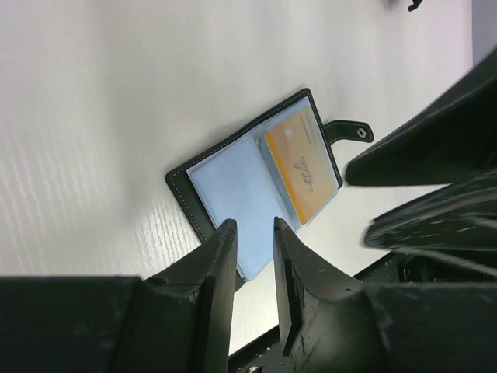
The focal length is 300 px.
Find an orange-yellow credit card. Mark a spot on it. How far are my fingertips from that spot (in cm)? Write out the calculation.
Where the fingertips would meet: at (254, 226), depth ≈ 14.9 cm
Orange-yellow credit card: at (296, 144), depth ≈ 25.8 cm
Ahead = object depth − fingertip depth = 25.8 − 14.9 = 10.9 cm
Right of the fingertips ≈ 3.6 cm
Down from the fingertips ≈ -5.6 cm
Total distance = √(ahead² + right² + down²) = √(10.9² + 3.6² + (-5.6)²) = 12.8 cm
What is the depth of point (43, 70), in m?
0.152
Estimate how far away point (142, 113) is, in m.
0.185
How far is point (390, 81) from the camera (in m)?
0.373
